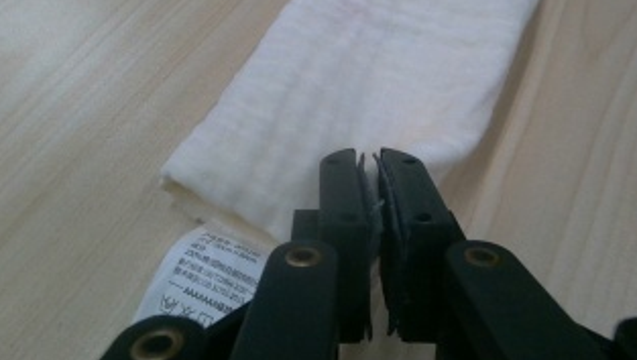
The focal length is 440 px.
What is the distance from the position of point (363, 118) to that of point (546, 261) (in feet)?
0.21

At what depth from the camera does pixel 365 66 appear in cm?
13.9

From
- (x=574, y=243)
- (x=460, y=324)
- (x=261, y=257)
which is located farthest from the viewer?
(x=574, y=243)

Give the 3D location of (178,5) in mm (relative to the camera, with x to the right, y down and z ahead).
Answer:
(-53, -66, 164)

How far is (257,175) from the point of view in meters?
0.11

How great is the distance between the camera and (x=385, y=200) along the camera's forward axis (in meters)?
0.09

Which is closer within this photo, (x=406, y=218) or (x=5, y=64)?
(x=406, y=218)

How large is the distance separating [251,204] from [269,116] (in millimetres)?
29

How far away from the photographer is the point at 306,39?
0.15 meters

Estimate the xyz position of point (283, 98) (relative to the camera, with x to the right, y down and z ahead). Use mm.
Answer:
(-10, -24, 128)

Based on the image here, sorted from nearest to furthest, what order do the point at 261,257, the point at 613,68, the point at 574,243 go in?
the point at 261,257 < the point at 574,243 < the point at 613,68

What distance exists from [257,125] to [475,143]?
2.38 inches

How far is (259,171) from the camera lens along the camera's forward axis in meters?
0.11

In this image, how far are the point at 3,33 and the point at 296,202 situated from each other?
135mm

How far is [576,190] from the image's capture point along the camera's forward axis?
127 mm

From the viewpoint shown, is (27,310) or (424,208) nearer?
(424,208)

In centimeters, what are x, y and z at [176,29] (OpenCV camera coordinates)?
(-5.2, -5.5, 15.9)

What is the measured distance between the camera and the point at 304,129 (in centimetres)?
12.1

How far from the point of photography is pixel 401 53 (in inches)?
5.57

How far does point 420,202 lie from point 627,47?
4.89 inches

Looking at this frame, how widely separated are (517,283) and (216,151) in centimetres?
8.0

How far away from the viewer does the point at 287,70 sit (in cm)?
13.6
